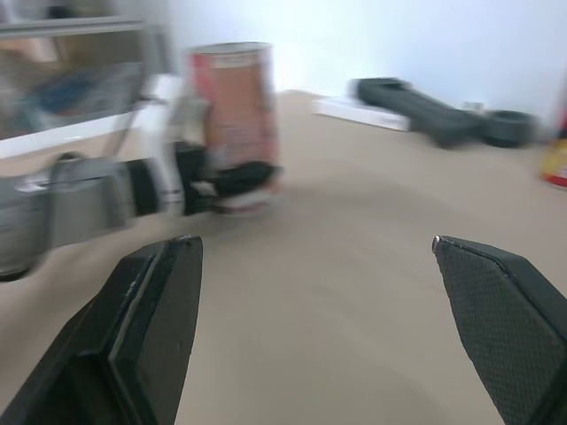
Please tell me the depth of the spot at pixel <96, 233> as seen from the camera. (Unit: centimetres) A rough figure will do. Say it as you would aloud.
Twenty-seven centimetres.
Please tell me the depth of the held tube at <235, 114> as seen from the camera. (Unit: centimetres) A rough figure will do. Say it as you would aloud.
Thirty centimetres.
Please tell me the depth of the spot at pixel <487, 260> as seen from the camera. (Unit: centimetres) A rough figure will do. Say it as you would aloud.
Eight centimetres.
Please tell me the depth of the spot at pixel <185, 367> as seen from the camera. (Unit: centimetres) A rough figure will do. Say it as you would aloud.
Eight centimetres.
